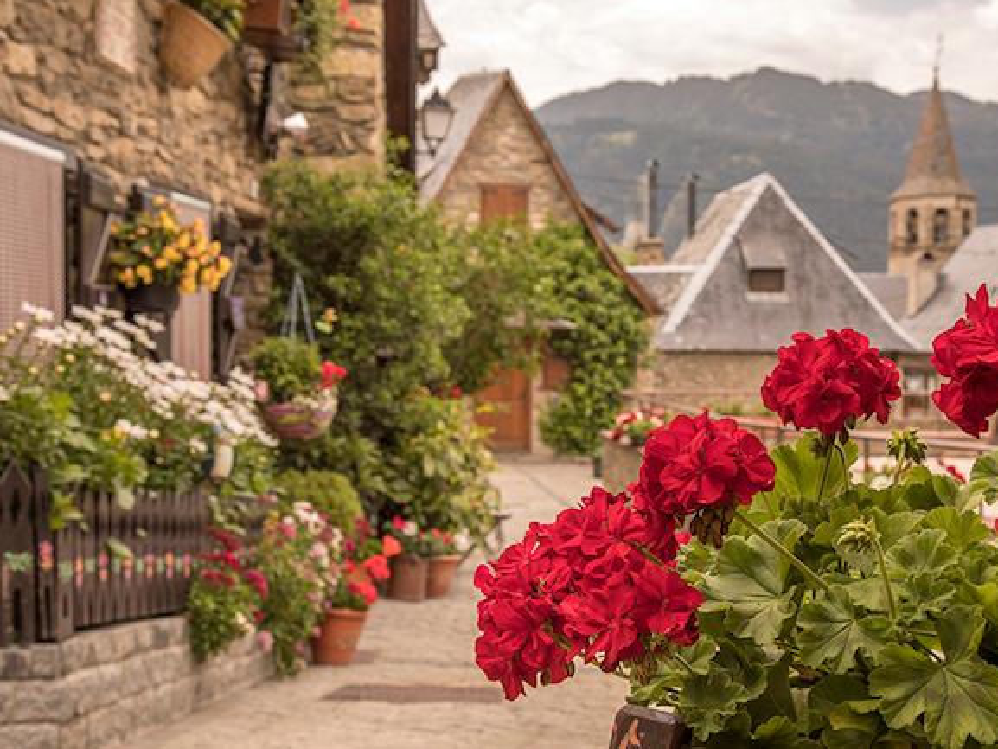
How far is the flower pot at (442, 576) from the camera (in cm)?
960.9
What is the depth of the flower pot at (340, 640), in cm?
693.0
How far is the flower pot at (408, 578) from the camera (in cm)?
935.2
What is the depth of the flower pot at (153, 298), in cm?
606.2
